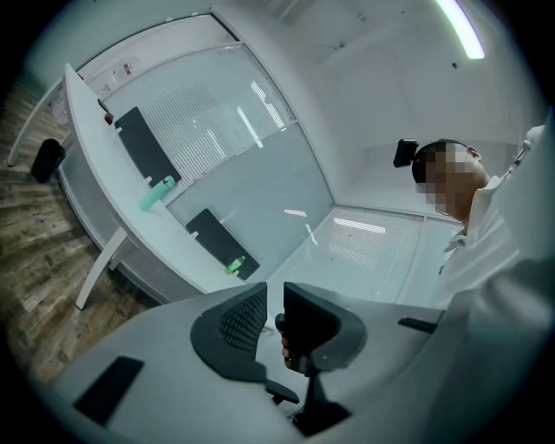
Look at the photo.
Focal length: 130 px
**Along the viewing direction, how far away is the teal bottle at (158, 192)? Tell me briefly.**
Measured from the camera, the teal bottle at (158, 192) is 52.0 cm away.

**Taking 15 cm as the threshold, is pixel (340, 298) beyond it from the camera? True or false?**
False

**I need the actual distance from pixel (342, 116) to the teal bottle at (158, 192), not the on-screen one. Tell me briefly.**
A straight line from pixel (342, 116) to the teal bottle at (158, 192) would be 250.2 cm long.

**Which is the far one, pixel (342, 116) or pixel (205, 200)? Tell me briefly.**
Comparing pixel (342, 116) with pixel (205, 200), the object at greater depth is pixel (342, 116).

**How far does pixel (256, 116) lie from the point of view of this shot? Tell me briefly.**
Looking through the camera, pixel (256, 116) is about 111.7 cm away.

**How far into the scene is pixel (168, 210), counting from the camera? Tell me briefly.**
The distance between the lens and pixel (168, 210) is 88.5 cm.

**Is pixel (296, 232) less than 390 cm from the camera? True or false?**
True

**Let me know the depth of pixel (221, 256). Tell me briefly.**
The depth of pixel (221, 256) is 115.3 cm.

